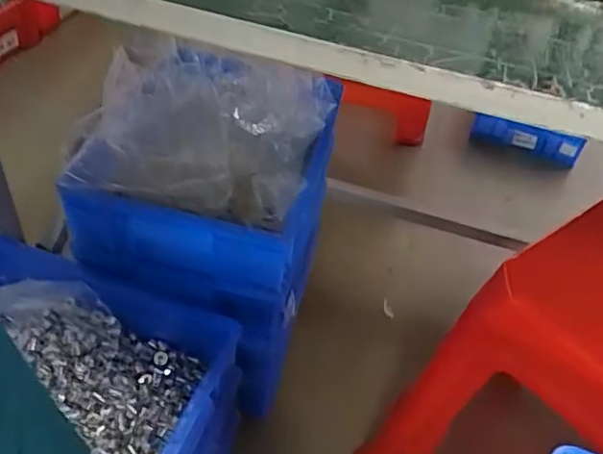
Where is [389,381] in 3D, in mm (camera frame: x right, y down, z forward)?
(184, 323, 1214)

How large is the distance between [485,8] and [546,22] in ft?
0.165

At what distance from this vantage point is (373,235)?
114.3 cm

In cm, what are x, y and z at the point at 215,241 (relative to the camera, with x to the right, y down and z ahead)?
(-10.4, 1.8, 70.3)

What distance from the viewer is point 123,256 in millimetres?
749

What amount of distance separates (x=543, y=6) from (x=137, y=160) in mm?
507

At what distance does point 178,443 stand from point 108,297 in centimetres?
23.5

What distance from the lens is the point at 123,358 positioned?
718 mm

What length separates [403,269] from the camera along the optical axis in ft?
3.759

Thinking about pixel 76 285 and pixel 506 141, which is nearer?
pixel 76 285

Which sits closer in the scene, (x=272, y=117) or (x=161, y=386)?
(x=161, y=386)

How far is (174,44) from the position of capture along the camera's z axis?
0.875 meters

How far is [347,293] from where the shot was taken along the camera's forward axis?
1221 millimetres

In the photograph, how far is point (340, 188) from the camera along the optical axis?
3.697 ft

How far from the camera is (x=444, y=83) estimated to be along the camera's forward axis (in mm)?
325

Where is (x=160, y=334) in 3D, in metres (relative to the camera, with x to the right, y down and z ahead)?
(-0.181, 0.138, 0.745)

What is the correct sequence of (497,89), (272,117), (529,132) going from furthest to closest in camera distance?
(529,132), (272,117), (497,89)

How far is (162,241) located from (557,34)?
488 millimetres

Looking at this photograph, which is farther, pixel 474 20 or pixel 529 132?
pixel 529 132

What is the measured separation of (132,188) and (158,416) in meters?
0.272

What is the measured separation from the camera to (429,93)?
0.334m

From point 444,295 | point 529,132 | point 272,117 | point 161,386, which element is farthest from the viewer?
point 529,132

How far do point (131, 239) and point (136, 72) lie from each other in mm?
272
